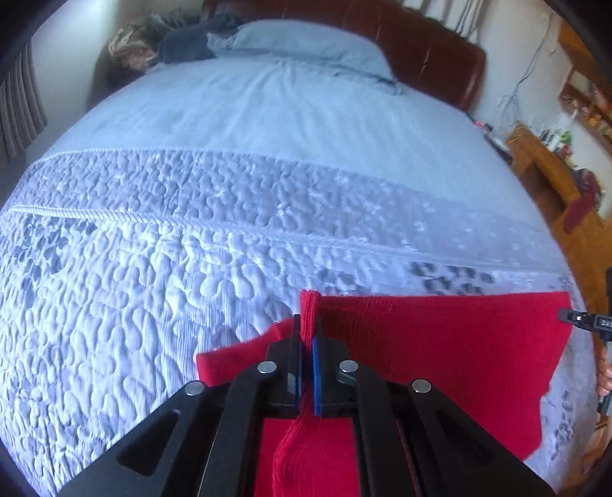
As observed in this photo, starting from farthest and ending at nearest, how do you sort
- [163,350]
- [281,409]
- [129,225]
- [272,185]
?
[272,185] > [129,225] > [163,350] > [281,409]

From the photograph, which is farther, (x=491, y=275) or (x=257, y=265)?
(x=491, y=275)

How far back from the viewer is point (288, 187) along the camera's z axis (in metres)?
0.32

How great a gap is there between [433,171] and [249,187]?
420 mm

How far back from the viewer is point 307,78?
25.05 inches

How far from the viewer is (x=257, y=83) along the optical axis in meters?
0.54

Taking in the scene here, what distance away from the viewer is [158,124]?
0.34 meters

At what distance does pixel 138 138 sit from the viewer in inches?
12.17

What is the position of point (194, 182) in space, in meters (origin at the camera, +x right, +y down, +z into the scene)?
(-0.149, -0.104, 0.278)

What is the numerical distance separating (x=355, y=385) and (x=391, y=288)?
0.702ft

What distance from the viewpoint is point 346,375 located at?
75 millimetres

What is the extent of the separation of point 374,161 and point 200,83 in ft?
1.79

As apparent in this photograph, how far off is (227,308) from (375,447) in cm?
18.2

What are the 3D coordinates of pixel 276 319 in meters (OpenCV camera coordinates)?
(-0.027, 0.055, 0.212)

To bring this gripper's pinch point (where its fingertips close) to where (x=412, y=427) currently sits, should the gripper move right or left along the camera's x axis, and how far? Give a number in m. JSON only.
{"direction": "right", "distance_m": 0.034}

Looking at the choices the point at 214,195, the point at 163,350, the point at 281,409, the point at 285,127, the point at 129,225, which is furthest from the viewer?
the point at 285,127

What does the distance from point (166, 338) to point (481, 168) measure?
0.90m

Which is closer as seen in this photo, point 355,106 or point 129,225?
point 129,225

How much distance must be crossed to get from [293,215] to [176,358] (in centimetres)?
20.9

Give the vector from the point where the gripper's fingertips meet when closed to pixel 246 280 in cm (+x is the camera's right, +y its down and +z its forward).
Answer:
(-5.7, -1.5, 9.4)

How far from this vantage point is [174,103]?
40.3cm

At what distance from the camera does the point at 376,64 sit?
710 millimetres

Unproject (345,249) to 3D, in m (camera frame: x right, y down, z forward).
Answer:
(0.049, -0.013, 0.281)

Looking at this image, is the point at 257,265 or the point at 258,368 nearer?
the point at 258,368

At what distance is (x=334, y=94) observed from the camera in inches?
23.51

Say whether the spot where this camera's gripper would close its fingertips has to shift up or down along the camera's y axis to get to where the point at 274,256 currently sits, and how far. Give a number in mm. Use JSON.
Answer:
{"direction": "up", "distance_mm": 39}

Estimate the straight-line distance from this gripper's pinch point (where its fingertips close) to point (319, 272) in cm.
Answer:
12.5
